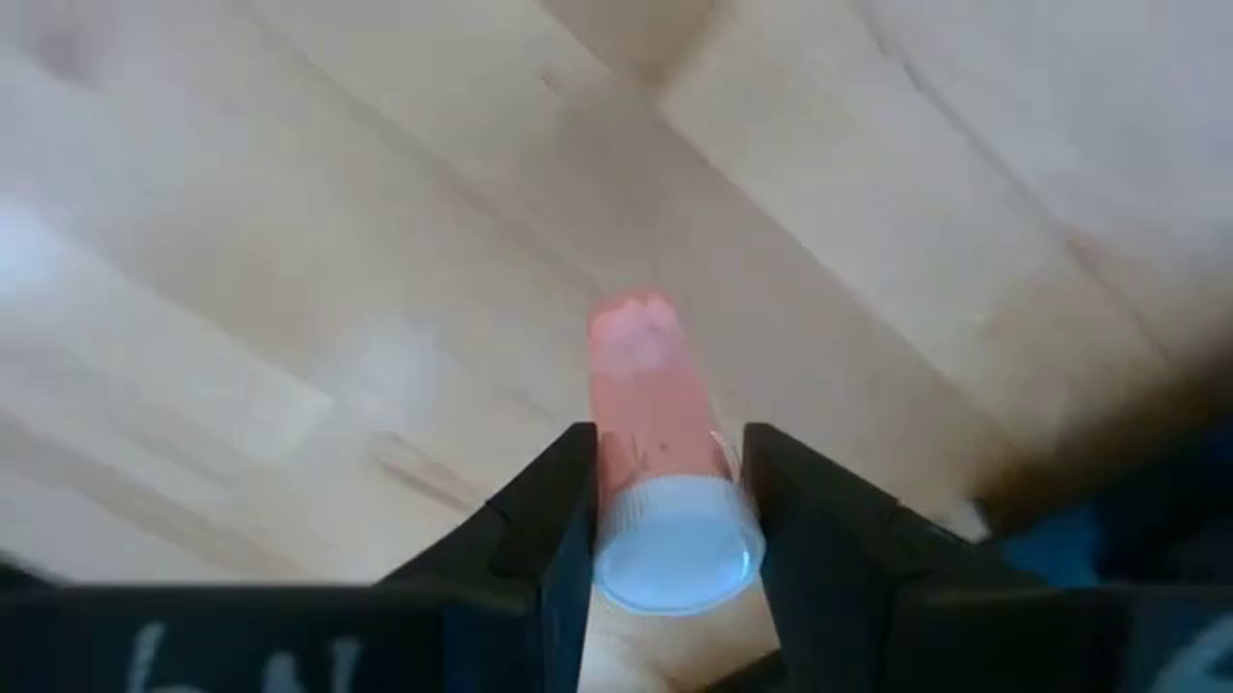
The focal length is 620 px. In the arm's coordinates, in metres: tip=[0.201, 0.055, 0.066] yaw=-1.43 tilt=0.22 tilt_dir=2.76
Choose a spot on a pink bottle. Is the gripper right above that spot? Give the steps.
Pink bottle: pixel (646, 434)
Going straight down, the gripper lands at: (675, 449)
Gap right in the image: about -0.005 m
Gap up in the image: about 0.009 m
Image right, in the arm's axes = (cos(yaw), sin(yaw)) = (cos(-1.43), sin(-1.43)) = (0.140, -0.990)
Image up, in the arm's axes = (-sin(yaw), cos(yaw)) = (0.990, 0.140)
Move = gap right * image right + gap up * image up = -0.005 * (0.140, -0.990) + 0.009 * (0.990, 0.140) = (0.008, 0.006) m
Goal = tip + move = (0.201, 0.055) + (0.008, 0.006) = (0.209, 0.061) m
Distance to move = sqrt(0.008^2 + 0.006^2) = 0.010 m
Lined up (within 0.02 m)? 0.010 < 0.02, so yes
